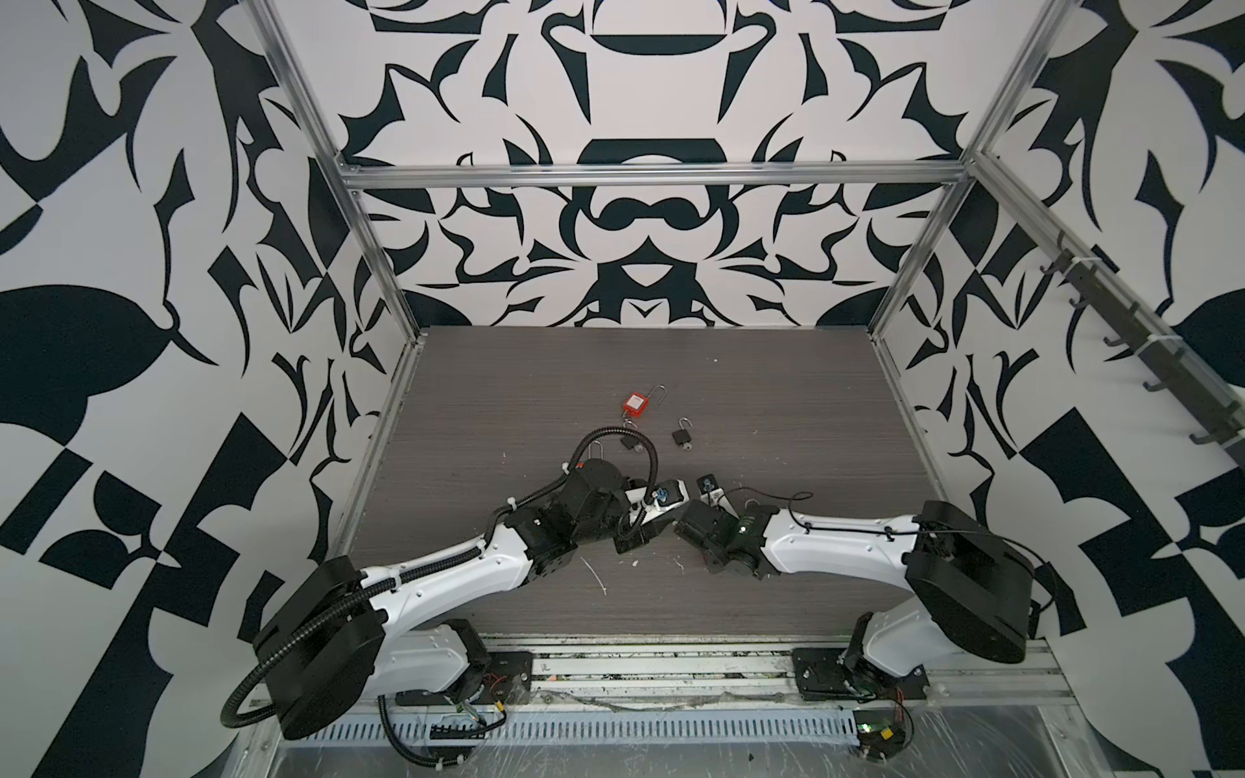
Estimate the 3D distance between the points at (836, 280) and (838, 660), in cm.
81.4
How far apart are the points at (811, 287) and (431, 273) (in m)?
0.915
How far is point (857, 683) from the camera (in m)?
0.670
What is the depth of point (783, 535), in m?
0.589
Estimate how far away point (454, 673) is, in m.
0.629
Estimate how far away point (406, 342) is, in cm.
128.7
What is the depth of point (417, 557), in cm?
49.8
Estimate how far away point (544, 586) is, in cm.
85.3
